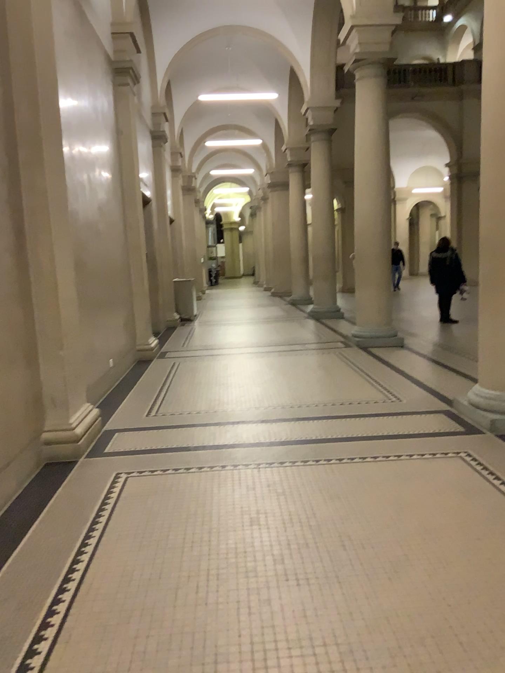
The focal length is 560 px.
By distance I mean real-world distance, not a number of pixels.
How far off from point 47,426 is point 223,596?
7.30 feet

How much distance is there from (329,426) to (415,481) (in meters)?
1.23

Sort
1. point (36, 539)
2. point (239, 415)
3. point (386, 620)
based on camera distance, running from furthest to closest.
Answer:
point (239, 415)
point (36, 539)
point (386, 620)

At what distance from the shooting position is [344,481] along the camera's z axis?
346 centimetres

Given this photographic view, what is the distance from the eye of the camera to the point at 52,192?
4.02 meters

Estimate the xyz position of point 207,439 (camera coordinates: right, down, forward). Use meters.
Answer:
(-0.34, 0.86, 4.37)

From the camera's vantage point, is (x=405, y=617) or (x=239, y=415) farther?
(x=239, y=415)

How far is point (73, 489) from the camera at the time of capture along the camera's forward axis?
3508 millimetres

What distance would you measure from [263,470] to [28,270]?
2081 mm

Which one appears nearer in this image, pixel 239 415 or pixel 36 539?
pixel 36 539

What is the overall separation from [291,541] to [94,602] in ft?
3.13

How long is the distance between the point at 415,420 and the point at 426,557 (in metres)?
2.12

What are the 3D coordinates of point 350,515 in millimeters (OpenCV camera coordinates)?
(529, 1002, 3006)

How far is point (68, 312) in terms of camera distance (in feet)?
13.8

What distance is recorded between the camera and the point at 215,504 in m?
3.20

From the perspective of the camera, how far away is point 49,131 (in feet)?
13.2

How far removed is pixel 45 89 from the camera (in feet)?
13.0

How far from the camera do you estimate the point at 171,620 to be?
219cm

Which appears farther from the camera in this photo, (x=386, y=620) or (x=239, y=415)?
(x=239, y=415)

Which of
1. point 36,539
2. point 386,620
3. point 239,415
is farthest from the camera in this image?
point 239,415

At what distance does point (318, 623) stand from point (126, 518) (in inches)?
52.9

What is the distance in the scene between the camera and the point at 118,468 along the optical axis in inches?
151

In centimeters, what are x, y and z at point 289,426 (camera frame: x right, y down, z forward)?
(31, 80, 461)
